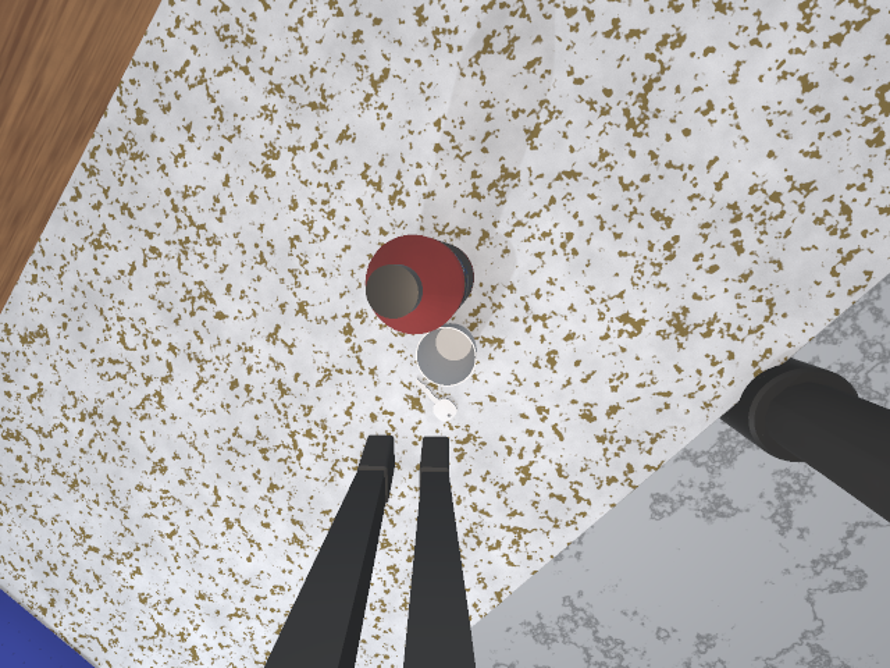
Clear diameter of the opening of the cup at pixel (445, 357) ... 5.1 cm
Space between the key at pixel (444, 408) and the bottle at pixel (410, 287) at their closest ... 7.3 cm
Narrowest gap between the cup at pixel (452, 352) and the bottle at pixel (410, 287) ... 0.6 cm
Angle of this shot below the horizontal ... 77 degrees
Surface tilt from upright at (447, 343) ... 90 degrees
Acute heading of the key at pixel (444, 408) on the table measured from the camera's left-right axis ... 47 degrees
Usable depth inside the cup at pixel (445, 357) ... 5.8 cm
